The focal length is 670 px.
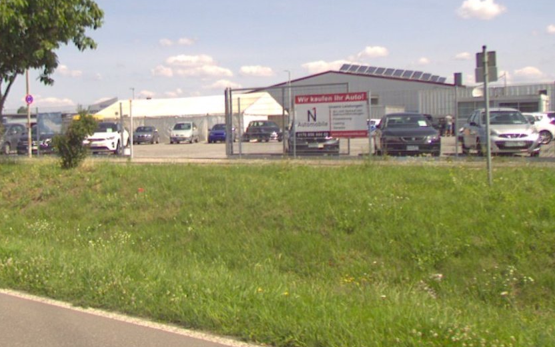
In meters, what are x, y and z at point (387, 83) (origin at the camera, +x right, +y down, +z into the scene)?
(11.66, -9.69, 76.34)

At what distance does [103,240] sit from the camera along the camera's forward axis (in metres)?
9.99

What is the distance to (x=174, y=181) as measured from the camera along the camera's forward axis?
11.7 m

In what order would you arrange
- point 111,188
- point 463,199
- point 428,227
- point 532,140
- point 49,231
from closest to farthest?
point 428,227 < point 463,199 < point 49,231 < point 111,188 < point 532,140

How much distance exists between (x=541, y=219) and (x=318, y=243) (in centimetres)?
242

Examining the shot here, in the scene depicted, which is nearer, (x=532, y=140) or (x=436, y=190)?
(x=436, y=190)

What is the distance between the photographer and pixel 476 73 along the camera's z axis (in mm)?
9674

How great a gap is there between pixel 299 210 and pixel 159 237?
2.01m

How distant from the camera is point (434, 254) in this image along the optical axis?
310 inches

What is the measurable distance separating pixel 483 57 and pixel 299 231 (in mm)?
3460

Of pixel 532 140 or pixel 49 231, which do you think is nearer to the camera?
pixel 49 231

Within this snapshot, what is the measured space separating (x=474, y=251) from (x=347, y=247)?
1.40 meters

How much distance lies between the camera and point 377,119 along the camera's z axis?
70.7 feet

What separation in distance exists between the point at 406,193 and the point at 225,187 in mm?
2749

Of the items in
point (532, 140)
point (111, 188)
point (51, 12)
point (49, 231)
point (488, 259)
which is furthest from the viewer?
point (532, 140)

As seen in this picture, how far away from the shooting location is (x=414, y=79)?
76.0m

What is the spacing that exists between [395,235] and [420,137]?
45.0ft

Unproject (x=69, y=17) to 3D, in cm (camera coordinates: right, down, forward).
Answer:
(-448, -327, 1375)

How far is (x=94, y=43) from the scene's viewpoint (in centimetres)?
1591

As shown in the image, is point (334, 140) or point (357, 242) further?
point (334, 140)

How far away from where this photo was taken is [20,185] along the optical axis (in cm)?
1304

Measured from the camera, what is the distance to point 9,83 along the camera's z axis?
14.6 m

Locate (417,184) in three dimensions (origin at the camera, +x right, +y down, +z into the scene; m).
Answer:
(1.92, 0.14, 9.96)
